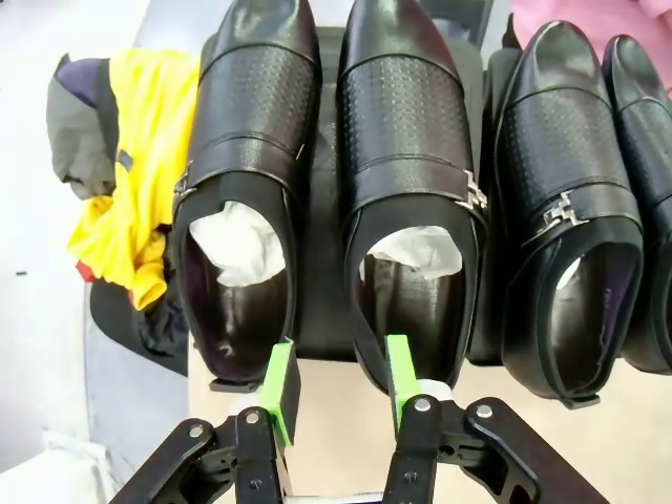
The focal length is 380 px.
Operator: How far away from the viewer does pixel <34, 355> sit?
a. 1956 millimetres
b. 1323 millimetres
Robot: b
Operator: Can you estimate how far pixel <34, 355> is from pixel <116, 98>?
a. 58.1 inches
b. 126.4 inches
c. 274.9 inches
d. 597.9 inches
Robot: a
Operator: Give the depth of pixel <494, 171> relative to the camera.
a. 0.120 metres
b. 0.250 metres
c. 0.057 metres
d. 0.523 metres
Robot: b
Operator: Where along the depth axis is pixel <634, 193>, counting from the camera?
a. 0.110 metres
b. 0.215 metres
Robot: b
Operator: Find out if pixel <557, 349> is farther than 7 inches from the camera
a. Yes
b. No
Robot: a
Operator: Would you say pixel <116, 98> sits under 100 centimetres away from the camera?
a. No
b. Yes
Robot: b
